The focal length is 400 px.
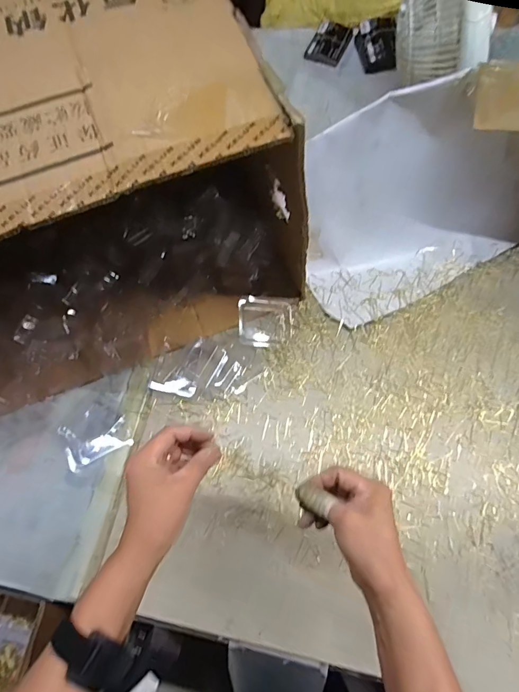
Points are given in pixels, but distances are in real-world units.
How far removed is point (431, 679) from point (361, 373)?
0.37 meters

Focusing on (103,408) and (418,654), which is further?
(103,408)

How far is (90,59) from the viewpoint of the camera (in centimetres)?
39.8

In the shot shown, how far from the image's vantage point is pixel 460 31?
663 millimetres

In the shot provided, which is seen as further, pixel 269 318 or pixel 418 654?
pixel 269 318

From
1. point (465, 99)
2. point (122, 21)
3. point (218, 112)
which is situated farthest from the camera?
point (465, 99)

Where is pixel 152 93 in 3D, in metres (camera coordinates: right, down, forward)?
(-0.100, -0.236, 0.378)

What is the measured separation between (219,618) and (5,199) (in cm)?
50.6

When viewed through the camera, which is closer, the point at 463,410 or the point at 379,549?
the point at 379,549

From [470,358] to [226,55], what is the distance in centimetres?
50.5

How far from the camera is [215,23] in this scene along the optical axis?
41.3 centimetres

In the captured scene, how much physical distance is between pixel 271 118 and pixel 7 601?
81.3 centimetres

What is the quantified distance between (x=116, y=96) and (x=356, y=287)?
0.43 metres

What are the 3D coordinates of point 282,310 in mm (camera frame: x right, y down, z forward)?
(36, -57, 650)

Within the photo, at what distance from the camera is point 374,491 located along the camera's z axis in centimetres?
37.7

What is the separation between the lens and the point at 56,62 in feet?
1.31

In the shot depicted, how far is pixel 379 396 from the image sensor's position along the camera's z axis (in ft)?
1.93

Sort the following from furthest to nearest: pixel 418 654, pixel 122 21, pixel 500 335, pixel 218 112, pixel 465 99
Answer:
1. pixel 500 335
2. pixel 465 99
3. pixel 122 21
4. pixel 218 112
5. pixel 418 654

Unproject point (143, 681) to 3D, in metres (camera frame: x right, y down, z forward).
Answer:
(-0.095, 0.274, 0.331)

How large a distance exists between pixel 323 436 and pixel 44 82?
516mm

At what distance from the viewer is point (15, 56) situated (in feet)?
1.34

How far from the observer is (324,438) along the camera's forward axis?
1.862 feet

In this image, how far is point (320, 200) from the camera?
0.63 metres
